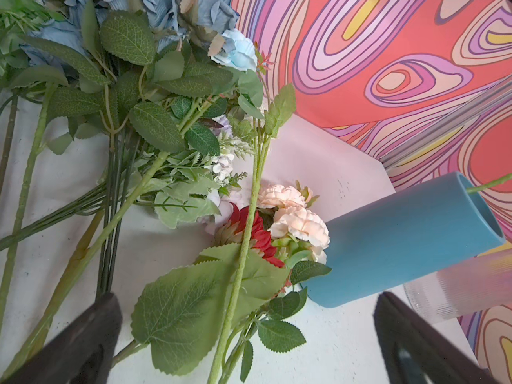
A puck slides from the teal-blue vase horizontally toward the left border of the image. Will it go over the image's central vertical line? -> Yes
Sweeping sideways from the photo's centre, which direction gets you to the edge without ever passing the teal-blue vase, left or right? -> Left
